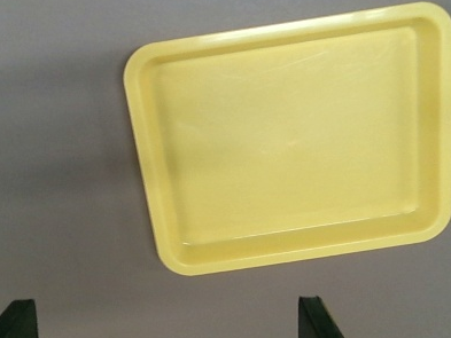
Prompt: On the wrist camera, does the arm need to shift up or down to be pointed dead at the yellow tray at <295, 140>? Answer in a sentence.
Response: Go up to aim at the yellow tray at <295, 140>.

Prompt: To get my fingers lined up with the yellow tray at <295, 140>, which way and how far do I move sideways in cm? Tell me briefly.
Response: 12 centimeters to the right.

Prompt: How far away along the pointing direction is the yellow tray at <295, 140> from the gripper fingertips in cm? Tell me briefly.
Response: 34 centimeters from the fingertips.

